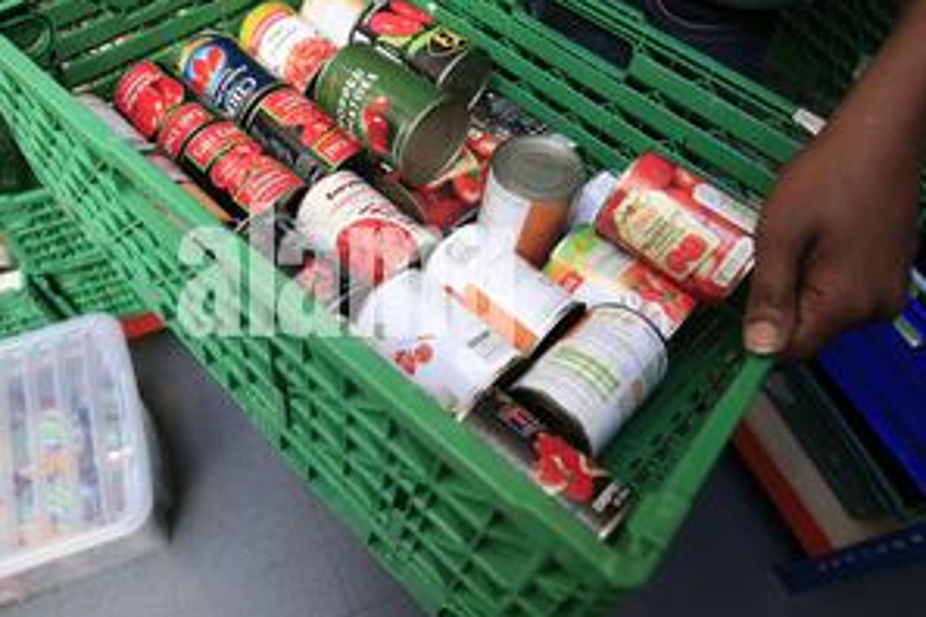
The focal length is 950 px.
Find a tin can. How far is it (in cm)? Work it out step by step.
Position in the image: (675, 225)
Edge pixels: (593, 182), (752, 266)
Apparent span = √((752 − 593)² + (266 − 182)²) = 180 px
Physical span ≈ 12.2 cm
Distance = focal length × physical span ÷ apparent span = 950 × 12.2 ÷ 180 = 64.4 cm
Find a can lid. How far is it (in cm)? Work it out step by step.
Position in the image: (540, 169)
Edge pixels: (497, 157), (584, 179)
Apparent span = √((584 − 497)² + (179 − 157)²) = 90 px
Physical span ≈ 6.3 cm
Distance = focal length × physical span ÷ apparent span = 950 × 6.3 ÷ 90 = 66.5 cm
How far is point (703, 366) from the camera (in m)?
0.677
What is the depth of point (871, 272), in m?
0.544
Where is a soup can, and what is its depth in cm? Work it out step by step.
Position in the image: (434, 341)
Edge pixels: (372, 294), (497, 384)
Apparent span = √((497 − 372)² + (384 − 294)²) = 154 px
Physical span ≈ 9.9 cm
Distance = focal length × physical span ÷ apparent span = 950 × 9.9 ÷ 154 = 61.1 cm
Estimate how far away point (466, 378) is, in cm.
60.1
